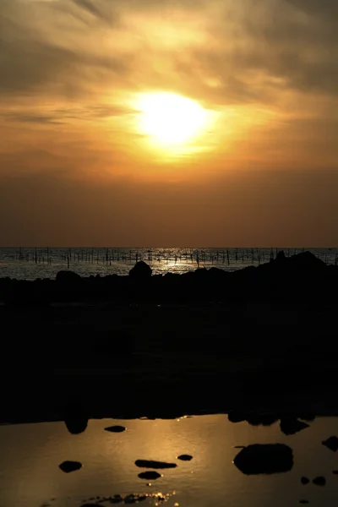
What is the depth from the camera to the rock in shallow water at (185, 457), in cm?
1124.2
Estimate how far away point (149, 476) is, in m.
10.219
